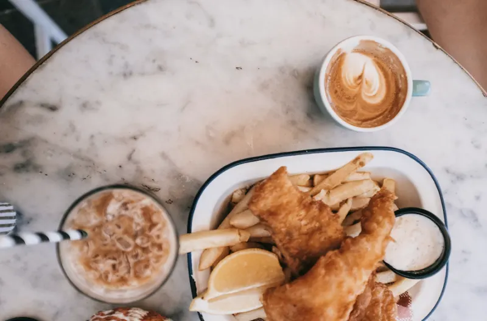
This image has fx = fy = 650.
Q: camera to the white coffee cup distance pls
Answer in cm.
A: approx. 55.2 centimeters
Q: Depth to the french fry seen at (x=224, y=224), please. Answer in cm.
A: approx. 55.7 centimeters
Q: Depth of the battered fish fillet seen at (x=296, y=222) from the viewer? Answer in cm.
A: approx. 52.1 centimeters
